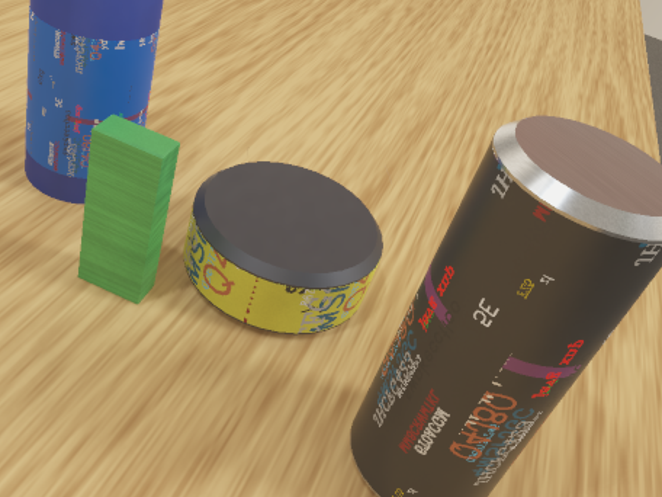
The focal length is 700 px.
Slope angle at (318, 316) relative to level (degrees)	90
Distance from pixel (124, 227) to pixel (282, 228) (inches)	2.6
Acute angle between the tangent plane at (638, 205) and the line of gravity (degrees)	90
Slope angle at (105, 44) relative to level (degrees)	89
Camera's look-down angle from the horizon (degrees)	37
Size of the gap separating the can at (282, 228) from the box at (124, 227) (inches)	0.6
